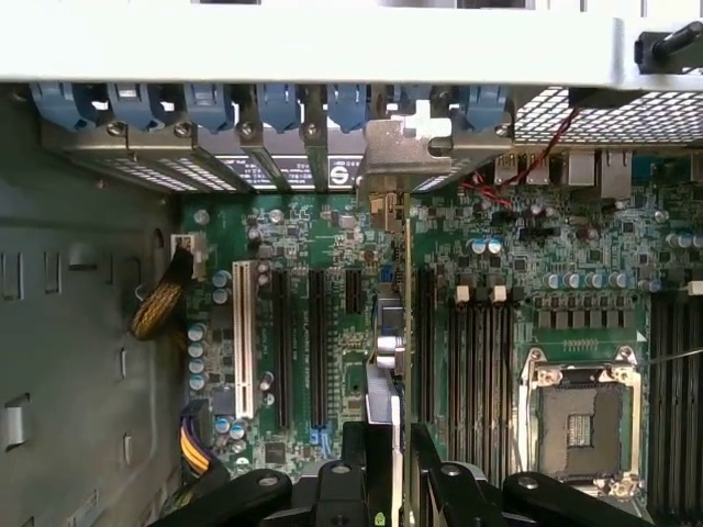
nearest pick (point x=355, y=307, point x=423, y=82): point x=423, y=82
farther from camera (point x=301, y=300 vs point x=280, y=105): point x=301, y=300
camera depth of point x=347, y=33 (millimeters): 94
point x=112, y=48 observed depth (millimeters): 91
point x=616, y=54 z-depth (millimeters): 99
